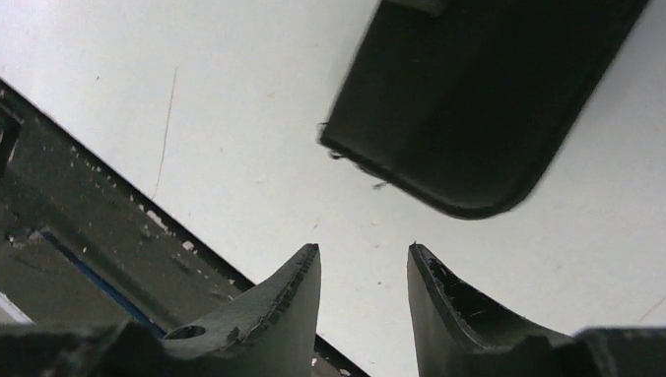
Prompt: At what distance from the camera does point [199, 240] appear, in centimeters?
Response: 24.6 centimeters

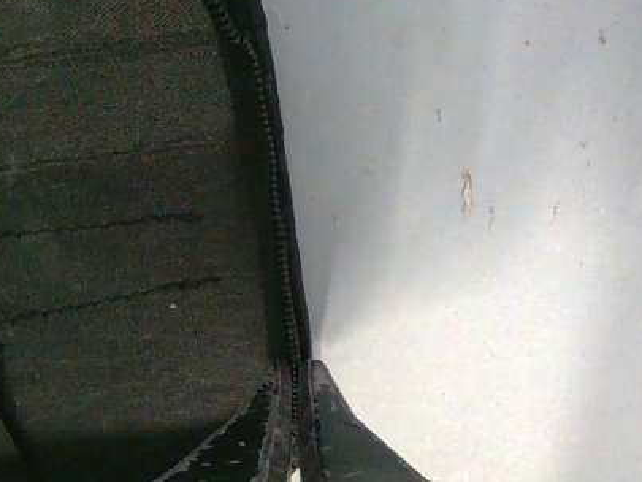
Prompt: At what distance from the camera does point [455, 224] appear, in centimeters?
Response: 14.7 centimeters

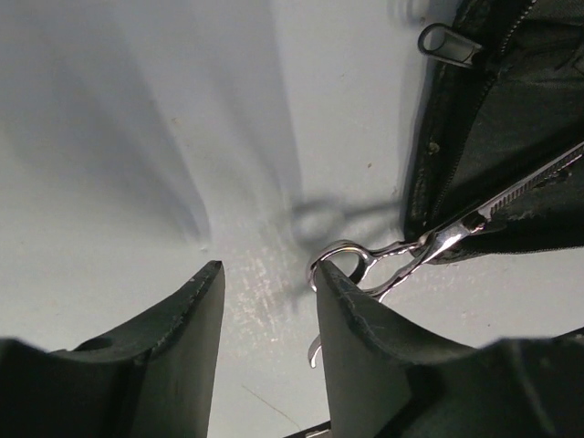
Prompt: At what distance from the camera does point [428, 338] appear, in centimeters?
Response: 7.8 centimeters

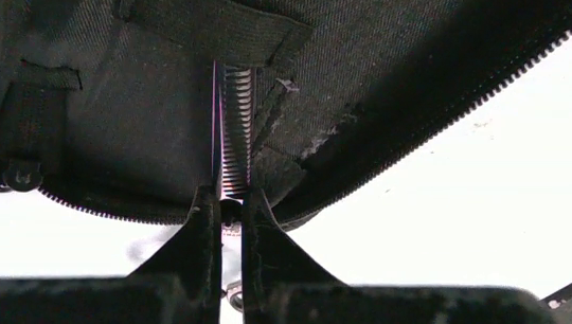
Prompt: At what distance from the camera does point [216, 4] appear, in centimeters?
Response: 9.6 centimeters

